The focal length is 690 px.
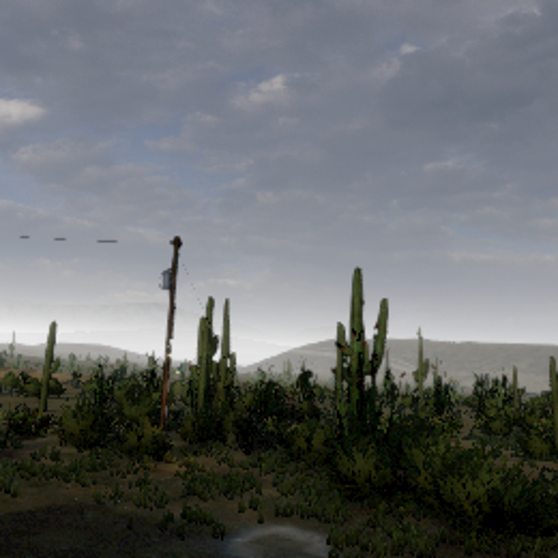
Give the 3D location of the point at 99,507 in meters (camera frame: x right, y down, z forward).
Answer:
(-4.60, 5.47, 18.62)

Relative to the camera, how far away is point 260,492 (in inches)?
889

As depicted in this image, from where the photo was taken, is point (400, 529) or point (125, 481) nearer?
point (400, 529)

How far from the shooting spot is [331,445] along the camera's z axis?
28477 mm

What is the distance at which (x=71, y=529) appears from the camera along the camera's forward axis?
16.2m

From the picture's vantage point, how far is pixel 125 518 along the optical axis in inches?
700

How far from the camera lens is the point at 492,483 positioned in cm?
1777

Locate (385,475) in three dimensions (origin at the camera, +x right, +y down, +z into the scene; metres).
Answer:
(2.97, 5.41, 22.21)

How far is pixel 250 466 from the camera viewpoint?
27515mm

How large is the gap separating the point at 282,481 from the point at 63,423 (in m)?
8.31

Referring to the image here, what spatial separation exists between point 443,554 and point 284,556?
3884 mm

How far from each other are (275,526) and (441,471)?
4400 millimetres

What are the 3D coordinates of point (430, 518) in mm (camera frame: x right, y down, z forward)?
(4004, 6210, 21175)

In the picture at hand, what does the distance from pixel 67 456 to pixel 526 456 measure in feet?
78.4

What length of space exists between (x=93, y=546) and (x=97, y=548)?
0.19 meters

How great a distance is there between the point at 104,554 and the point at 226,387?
85.7 feet

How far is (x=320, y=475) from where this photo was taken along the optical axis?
83.4 feet

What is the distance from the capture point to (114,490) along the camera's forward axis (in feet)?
64.1

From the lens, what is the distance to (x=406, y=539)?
17764 millimetres
